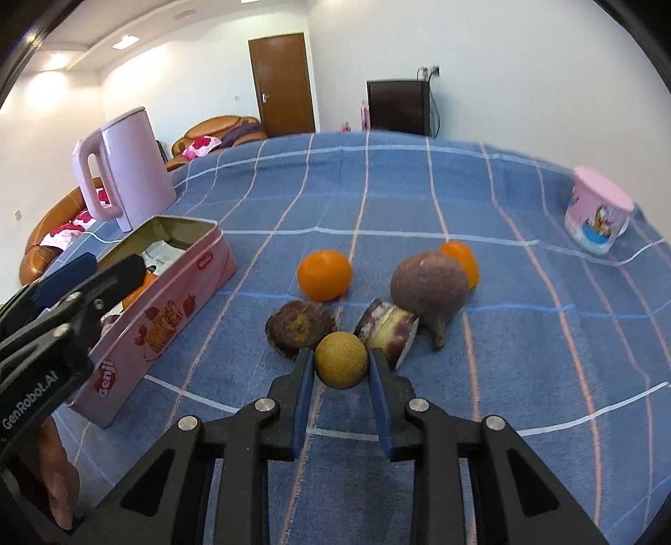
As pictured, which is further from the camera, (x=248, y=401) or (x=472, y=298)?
(x=472, y=298)

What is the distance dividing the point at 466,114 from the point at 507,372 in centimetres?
149.1

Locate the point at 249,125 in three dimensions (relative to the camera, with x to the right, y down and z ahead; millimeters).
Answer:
(-1195, -2182, 2808)

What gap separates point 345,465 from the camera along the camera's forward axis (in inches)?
4.15

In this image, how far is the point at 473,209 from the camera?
27.3 cm

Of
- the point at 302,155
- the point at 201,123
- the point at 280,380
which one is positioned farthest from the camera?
the point at 201,123

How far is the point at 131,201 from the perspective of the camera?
1.063ft

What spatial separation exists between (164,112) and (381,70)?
131.80 inches

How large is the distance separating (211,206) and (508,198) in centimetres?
43.2

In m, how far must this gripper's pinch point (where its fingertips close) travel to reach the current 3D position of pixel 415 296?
0.053

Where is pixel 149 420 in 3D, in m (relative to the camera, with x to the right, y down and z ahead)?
(-0.125, 0.088, 0.120)

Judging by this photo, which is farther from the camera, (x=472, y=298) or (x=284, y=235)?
(x=284, y=235)

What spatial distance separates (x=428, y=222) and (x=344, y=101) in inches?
121.59

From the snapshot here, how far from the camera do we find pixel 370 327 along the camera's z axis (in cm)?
13.3

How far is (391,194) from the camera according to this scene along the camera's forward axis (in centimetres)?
30.7

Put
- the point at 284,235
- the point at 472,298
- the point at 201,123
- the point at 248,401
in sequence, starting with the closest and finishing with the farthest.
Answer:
1. the point at 248,401
2. the point at 472,298
3. the point at 284,235
4. the point at 201,123

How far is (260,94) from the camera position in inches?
119.59

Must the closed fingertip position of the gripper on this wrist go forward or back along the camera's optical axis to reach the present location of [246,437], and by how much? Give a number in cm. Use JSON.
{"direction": "back", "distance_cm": 7.0}

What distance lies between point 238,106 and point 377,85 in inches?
108.18

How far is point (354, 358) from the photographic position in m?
0.110

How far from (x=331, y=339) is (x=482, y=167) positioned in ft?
1.091

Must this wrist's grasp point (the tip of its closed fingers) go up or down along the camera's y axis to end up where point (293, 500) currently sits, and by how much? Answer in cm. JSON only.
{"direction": "down", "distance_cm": 6.6}

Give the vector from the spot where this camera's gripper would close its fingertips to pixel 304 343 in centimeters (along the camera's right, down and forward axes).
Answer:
(-2.0, -0.6, 1.2)

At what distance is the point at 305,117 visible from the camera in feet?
11.658

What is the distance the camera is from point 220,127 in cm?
282.3

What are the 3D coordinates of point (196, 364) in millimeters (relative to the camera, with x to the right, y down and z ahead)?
(-97, 52, 152)
